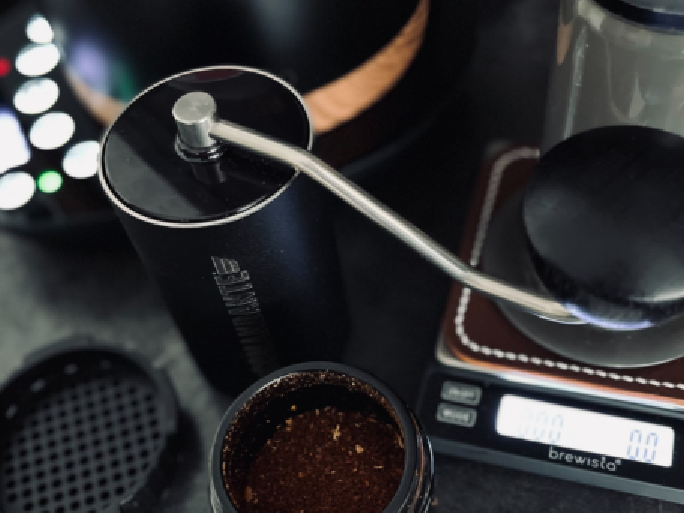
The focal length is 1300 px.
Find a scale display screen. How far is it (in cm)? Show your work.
Position in the image: (584, 431)
Edge pixels: (497, 413), (672, 449)
Apparent size = sqrt((672 - 497)^2 + (449 - 413)^2) = 179 px
True size: about 5.1 cm
Depth = focal length * true size / apparent size = 1300 * 5.1 / 179 = 37.0 cm
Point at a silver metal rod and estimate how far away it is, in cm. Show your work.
Position in the image: (389, 221)
Edge pixels: (212, 119), (581, 323)
Apparent size = sqrt((581 - 212)^2 + (323 - 119)^2) = 422 px
True size: about 10.5 cm
Depth = focal length * true size / apparent size = 1300 * 10.5 / 422 = 32.3 cm
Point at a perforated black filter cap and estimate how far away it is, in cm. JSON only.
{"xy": [72, 441], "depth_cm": 39.6}
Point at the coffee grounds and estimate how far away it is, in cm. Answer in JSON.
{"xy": [321, 476], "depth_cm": 34.7}
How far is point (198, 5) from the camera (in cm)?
36.2
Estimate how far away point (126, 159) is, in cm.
33.4
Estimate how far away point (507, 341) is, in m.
0.382
